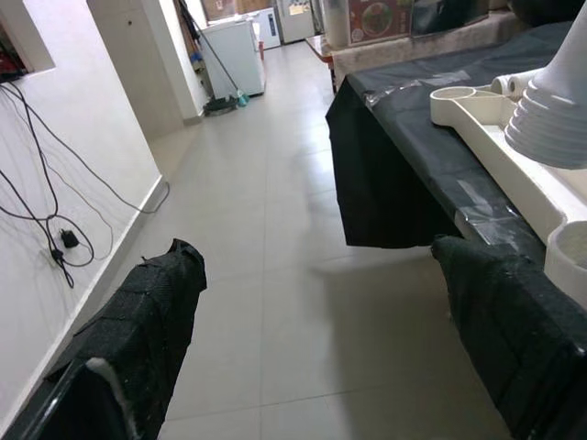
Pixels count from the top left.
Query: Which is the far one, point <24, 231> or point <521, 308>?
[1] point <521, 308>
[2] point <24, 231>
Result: 2
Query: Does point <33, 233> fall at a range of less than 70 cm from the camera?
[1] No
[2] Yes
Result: 1
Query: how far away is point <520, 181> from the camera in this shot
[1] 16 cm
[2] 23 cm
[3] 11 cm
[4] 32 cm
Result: 4
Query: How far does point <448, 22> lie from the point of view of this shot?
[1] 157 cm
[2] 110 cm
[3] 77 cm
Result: 2
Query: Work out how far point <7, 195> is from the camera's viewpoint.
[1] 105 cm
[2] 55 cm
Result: 1
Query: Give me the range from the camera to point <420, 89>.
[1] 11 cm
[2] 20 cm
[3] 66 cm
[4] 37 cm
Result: 3
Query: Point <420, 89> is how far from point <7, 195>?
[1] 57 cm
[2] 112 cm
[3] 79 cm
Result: 2
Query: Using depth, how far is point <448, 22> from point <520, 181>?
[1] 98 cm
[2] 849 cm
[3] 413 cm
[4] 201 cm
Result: 1
